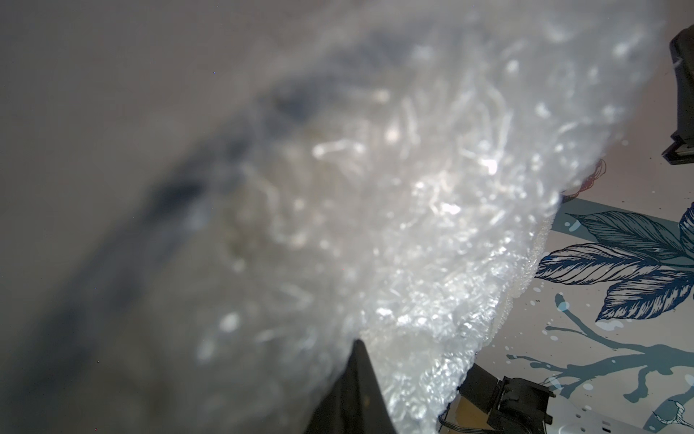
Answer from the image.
<question>distance from camera to the point at column 619, row 156?</question>
<answer>54.6 cm</answer>
<question>What's the range from the camera to the point at column 620, row 200?</question>
<answer>54.7 cm</answer>
<question>Estimate depth: the point at column 342, row 339.</question>
<answer>8.6 cm</answer>
<question>Range to the point at column 561, row 355?</question>
<answer>64.0 cm</answer>
<question>Estimate the distance from the camera to the point at column 628, row 311.</question>
<answer>54.8 cm</answer>
<question>Distance of the point at column 466, row 361 from the lens?</question>
<answer>14.0 cm</answer>
<question>What depth would a depth sensor at the camera report for the point at column 541, row 337?</question>
<answer>66.5 cm</answer>
<question>For the log: distance between the point at column 620, row 200 and the point at column 628, row 311?</question>
<answer>23.4 cm</answer>
